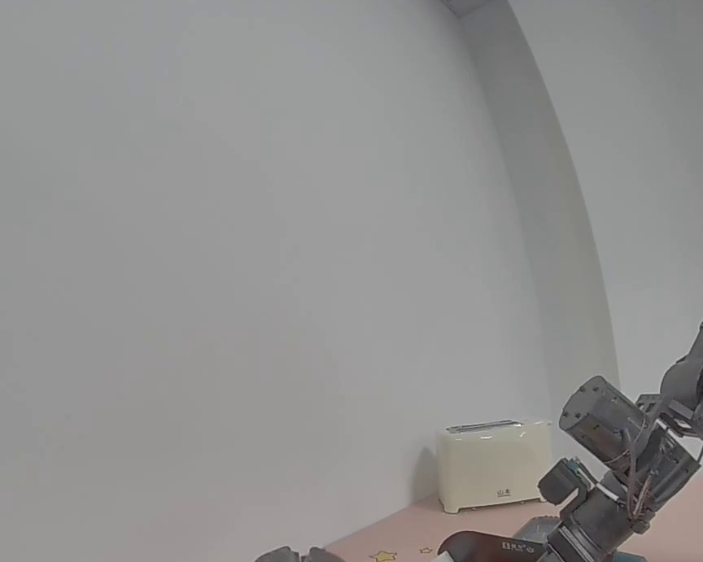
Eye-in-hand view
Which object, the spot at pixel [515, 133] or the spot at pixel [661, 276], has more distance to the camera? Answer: spot at pixel [515, 133]
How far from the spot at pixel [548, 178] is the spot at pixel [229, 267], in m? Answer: 1.69
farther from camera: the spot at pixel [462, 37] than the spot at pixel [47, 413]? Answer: yes
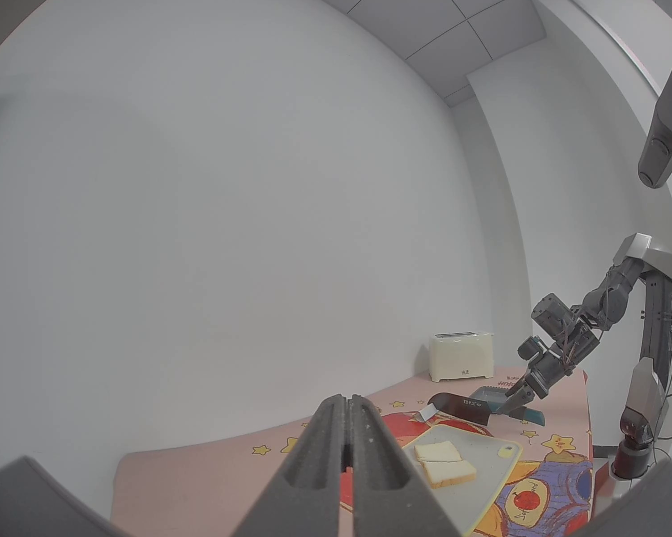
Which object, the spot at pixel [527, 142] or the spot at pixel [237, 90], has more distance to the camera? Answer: spot at pixel [527, 142]
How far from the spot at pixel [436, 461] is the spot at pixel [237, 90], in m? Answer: 1.00
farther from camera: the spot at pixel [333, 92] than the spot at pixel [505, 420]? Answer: yes
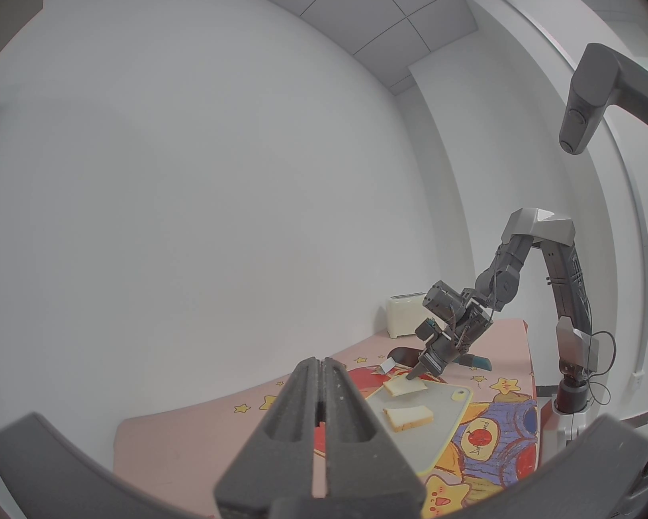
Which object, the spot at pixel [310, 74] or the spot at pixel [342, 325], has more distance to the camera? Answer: spot at pixel [310, 74]
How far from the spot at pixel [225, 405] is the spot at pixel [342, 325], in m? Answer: 0.48
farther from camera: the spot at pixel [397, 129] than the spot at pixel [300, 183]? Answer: yes
